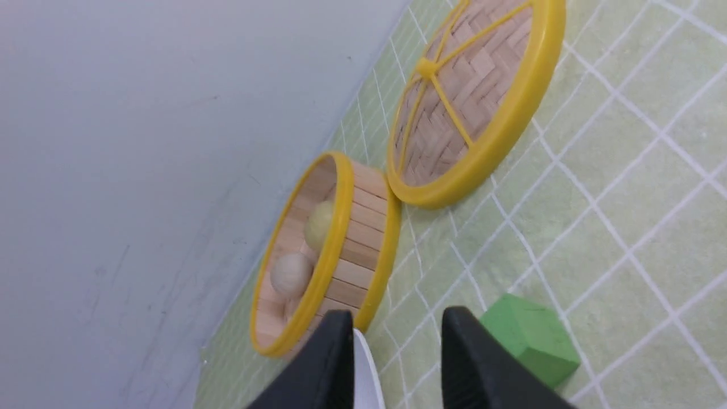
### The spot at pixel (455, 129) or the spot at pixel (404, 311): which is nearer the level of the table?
The spot at pixel (404, 311).

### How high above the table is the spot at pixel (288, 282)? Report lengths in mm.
42 mm.

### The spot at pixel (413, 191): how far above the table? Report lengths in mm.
16 mm.

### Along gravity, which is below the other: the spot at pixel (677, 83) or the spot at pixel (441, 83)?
The spot at pixel (677, 83).

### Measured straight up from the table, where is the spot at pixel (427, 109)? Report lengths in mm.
32 mm.

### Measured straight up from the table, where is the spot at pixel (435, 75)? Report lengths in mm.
38 mm.

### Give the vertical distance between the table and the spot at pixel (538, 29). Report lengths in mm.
17 mm.

